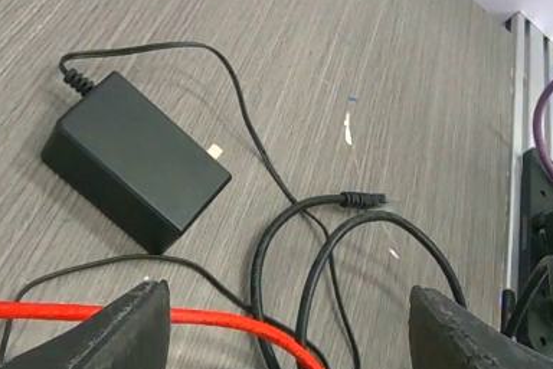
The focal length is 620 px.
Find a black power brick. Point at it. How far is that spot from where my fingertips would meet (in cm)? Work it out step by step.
Where the fingertips would meet: pixel (287, 296), depth ≈ 14.9 cm
Black power brick: pixel (121, 153), depth ≈ 26.7 cm
Forward = object depth - fingertip depth = 26.7 - 14.9 = 11.8 cm
Right of the fingertips ≈ -7.3 cm
Down from the fingertips ≈ -4.7 cm
Total distance = sqrt(forward^2 + right^2 + down^2) = sqrt(11.8^2 + (-7.3)^2 + (-4.7)^2) = 14.6 cm
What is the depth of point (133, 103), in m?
0.28
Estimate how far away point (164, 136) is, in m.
0.28
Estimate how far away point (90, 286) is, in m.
0.27
